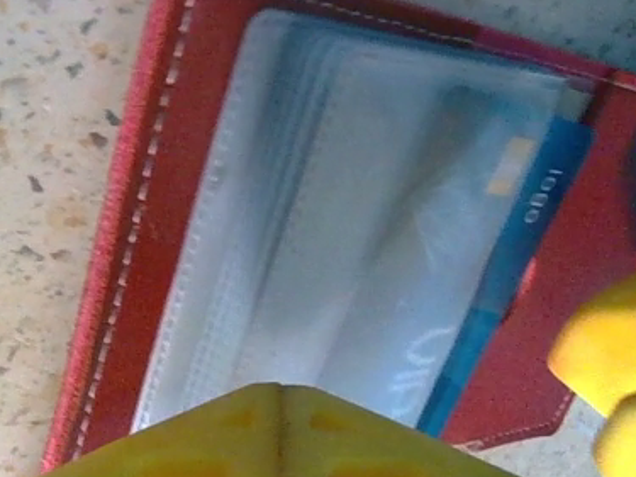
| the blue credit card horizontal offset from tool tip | Right: 5.3 cm |
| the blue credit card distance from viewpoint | 12.2 cm |
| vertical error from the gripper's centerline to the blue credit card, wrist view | Up: 2.4 cm |
